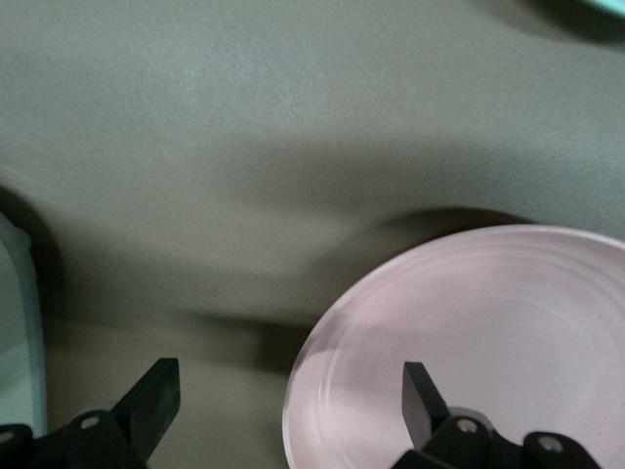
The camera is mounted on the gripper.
1. distance from camera to the pink plate at (470, 333) in centimetres? Just the number.
18.3
2. distance from camera to pixel (390, 35) in centimetres? Just the number.
15.1
3. distance from camera to pixel (317, 201) in centimetres? Just the number.
17.1
4. distance from camera to pixel (562, 203) in centimetres? Just the number.
16.5
5. distance from camera to pixel (456, 269) in centimetres? Just the number.
17.1
6. distance from camera to pixel (400, 177) in centimetres? Just the number.
16.6
